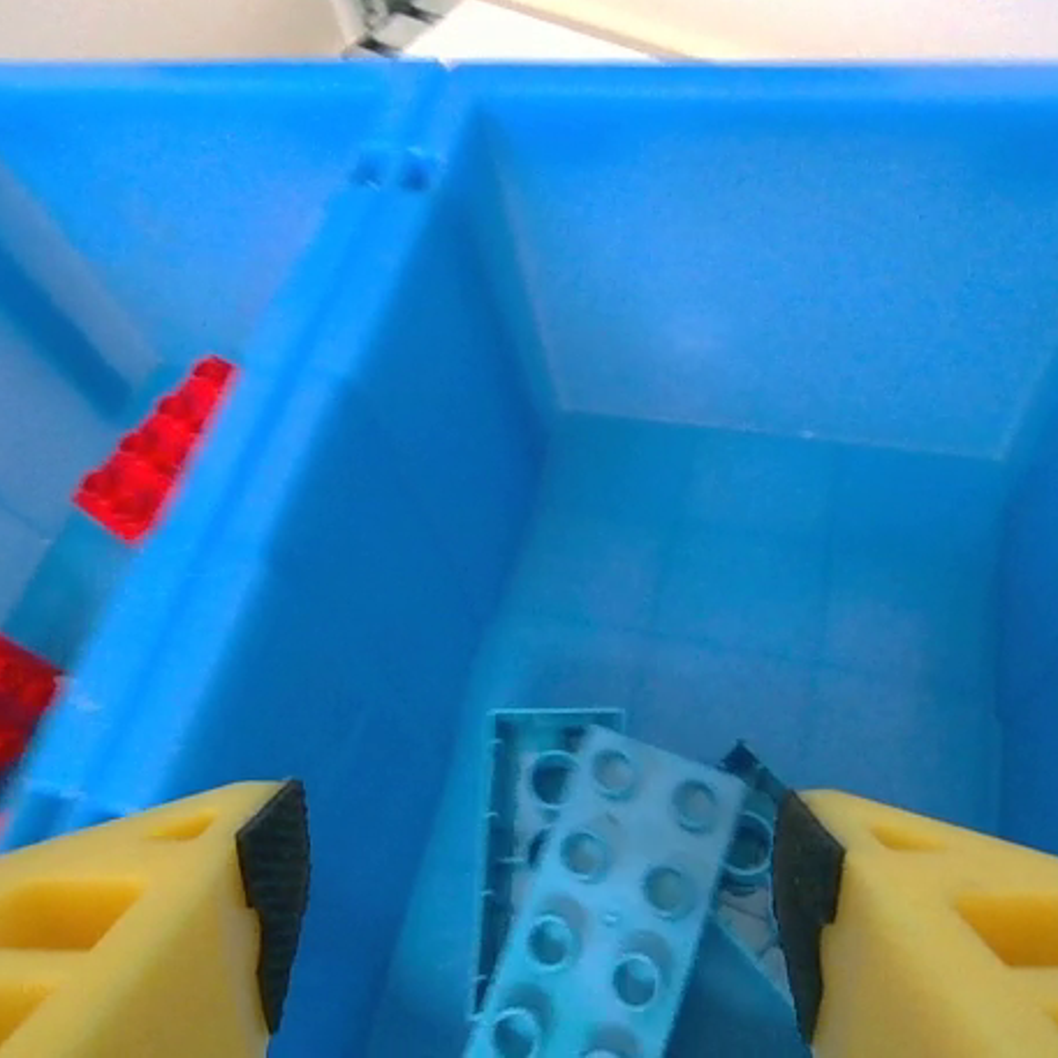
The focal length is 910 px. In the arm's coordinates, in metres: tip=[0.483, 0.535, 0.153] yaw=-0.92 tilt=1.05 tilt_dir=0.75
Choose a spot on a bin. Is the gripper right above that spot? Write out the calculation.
Bin: at (813, 415)
Going straight down, the gripper lands at: (612, 938)
Gap right in the picture: about 0.057 m
Gap up in the picture: about 0.130 m
Picture right, in the arm's axes = (cos(yaw), sin(yaw)) = (cos(-0.92), sin(-0.92)) = (0.606, -0.796)
Picture up, in the arm's axes = (-sin(yaw), cos(yaw)) = (0.796, 0.606)
Move = gap right * picture right + gap up * picture up = 0.057 * (0.606, -0.796) + 0.130 * (0.796, 0.606) = (0.138, 0.033) m
New position = tip + move = (0.483, 0.535) + (0.138, 0.033) = (0.621, 0.568) m
Length of the move = sqrt(0.138^2 + 0.033^2) = 0.142 m
Lined up (within 0.02 m)? 0.142 >= 0.02, so no
